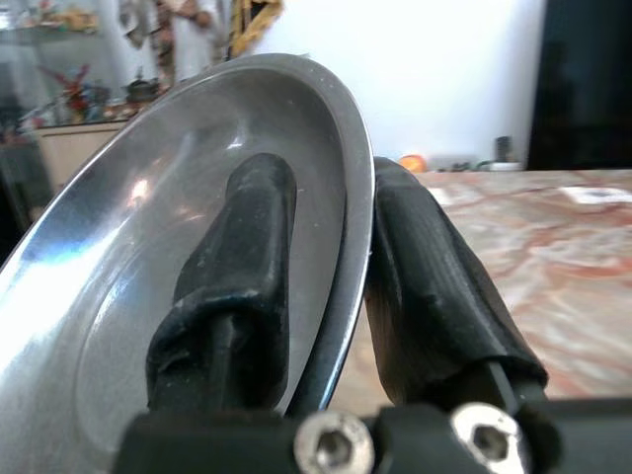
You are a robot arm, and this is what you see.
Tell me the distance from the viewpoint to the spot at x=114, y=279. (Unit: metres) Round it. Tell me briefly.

Estimated at 0.19 m.

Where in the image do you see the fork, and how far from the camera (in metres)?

I don't see any fork in this image.

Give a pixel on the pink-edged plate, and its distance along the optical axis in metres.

I can't tell, because I don't see any pink-edged plate.

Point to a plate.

x=128, y=256

